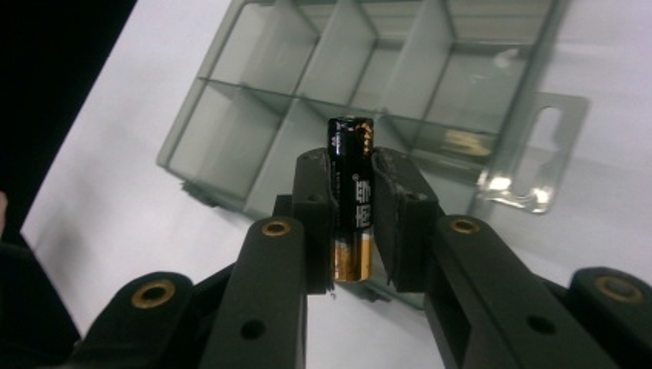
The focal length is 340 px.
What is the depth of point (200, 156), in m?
0.224
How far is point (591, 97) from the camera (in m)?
0.138
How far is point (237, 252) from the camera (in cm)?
21.6
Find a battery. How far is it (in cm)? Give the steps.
Pixel: (349, 128)
Opposite edges: (350, 116), (350, 280)
Size in the image = 280 - 116 = 164 px
Actual size ≈ 4.5 cm
Distance = focal length × actual size / size in the image = 340 × 4.5 / 164 = 9.3 cm
